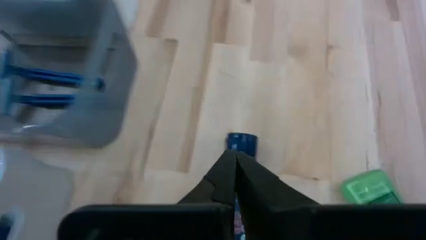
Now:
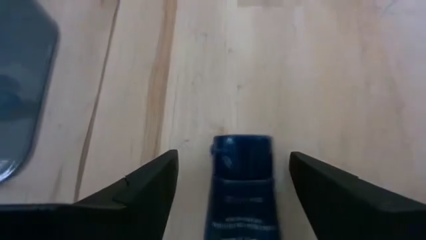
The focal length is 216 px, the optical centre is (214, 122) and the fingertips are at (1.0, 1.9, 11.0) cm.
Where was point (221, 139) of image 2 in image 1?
[231, 135]
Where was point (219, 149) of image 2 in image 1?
[230, 138]
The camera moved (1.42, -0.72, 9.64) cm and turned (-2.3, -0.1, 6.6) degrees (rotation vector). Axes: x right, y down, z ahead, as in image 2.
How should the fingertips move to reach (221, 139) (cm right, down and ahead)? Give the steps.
Same point in image 1: (231, 135)
Lens distortion: small
Without the rotation = (231, 135) rotated by (2.3, 0.1, -6.6) degrees = (232, 124)
Parallax in y = 124 − 139 = -15 px
Pixels from centre = 124 − 122 = 2 px
Depth = (focal length × move down − pixels from centre × move ahead) / parallax = (216 × (-0.72) − 2 × 9.64) / (-15) = (-155.52 − 19.28) / (-15) = -174.8 / (-15) = 11.7 cm
Right of the camera = (x − centre x) × depth / focal length = (221 − 214) × 11.7 / 216 = 0.4 cm
Down from the camera = (y − centre y) × depth / focal length = (139 − 122) × 11.7 / 216 = 0.9 cm
From the fingertips = (right, down, depth) − fingertips = (0.4, 0.9, 11.7) − (1.0, 1.9, 11.0) = (-0.6, -1.0, 0.7) cm
Would the fingertips close on that exact spot? maybe
